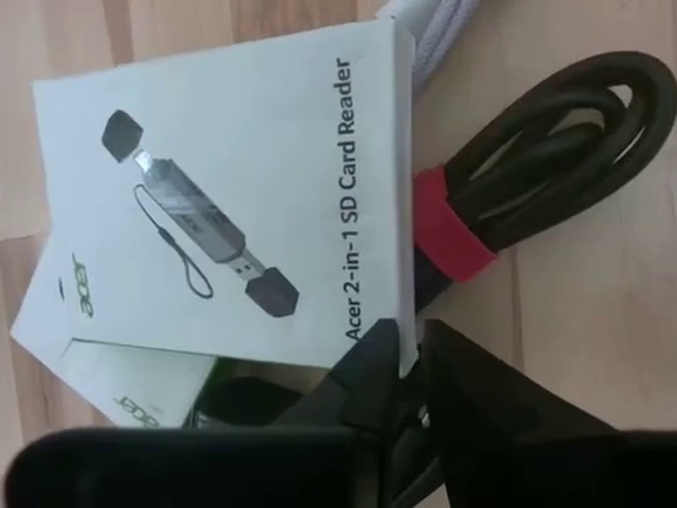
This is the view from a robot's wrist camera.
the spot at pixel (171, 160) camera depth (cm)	13.0
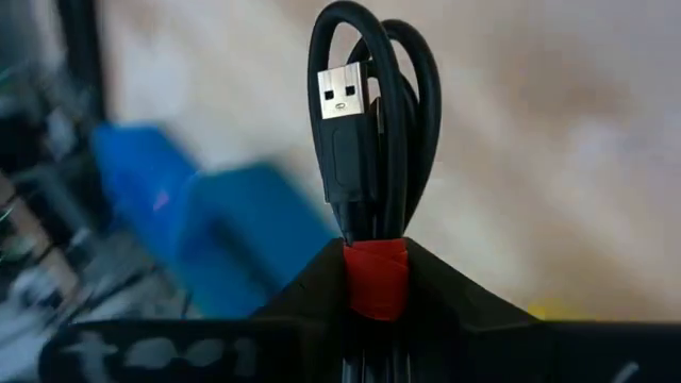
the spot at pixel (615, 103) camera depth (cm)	12.9
